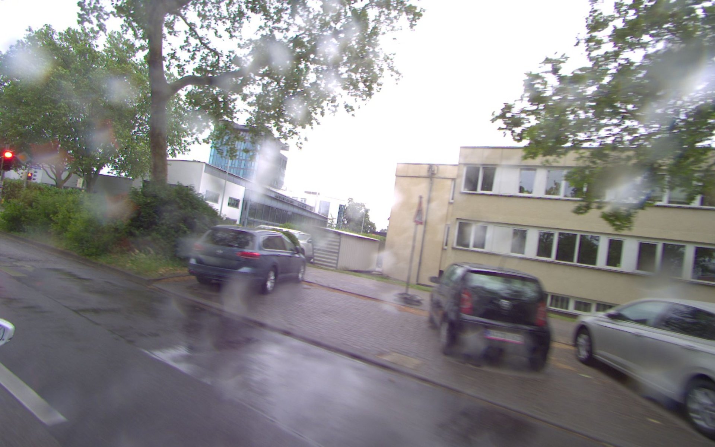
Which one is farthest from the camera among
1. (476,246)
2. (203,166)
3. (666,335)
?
(203,166)

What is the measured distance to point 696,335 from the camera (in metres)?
4.68

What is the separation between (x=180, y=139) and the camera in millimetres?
47219

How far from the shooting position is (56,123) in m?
38.3

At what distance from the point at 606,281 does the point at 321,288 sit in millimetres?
12428

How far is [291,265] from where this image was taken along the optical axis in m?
10.1

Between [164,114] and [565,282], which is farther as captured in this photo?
[565,282]

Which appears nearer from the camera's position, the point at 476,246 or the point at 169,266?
the point at 169,266

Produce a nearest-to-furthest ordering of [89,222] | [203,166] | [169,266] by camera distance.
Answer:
[169,266], [89,222], [203,166]

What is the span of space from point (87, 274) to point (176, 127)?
41.7 m

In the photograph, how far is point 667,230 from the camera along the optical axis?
580 inches

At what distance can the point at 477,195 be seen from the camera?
18.5m

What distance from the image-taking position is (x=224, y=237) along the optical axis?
7966mm

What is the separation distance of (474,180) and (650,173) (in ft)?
28.2

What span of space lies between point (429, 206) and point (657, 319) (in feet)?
60.5

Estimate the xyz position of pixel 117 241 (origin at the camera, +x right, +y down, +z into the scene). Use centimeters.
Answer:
(-676, 21, 1026)

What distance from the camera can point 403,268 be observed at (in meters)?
24.0

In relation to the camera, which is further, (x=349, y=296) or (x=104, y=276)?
(x=349, y=296)

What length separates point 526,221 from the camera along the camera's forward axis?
1732cm

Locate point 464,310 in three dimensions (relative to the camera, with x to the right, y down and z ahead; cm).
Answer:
(164, 115, 574)

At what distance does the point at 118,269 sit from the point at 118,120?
40092 millimetres

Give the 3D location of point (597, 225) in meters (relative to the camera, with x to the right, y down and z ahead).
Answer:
(10.33, -0.31, 15.91)

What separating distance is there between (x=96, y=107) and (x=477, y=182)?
4293 cm
